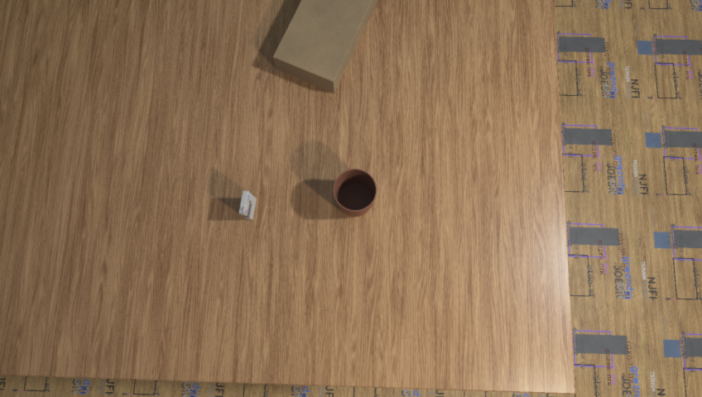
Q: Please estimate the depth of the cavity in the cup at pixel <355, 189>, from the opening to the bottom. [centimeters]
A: Approx. 8cm.
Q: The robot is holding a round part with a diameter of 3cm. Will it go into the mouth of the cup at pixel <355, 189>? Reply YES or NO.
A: YES.
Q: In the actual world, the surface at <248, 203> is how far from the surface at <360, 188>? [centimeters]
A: Approx. 19cm.
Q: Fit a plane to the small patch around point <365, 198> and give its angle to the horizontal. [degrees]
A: Approx. 0 deg.
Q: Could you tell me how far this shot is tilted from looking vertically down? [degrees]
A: Approx. 11 deg.
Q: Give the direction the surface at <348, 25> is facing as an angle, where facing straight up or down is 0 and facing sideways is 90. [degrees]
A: Approx. 0 deg.
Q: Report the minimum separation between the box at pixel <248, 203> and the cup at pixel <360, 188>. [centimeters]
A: Approx. 14cm.
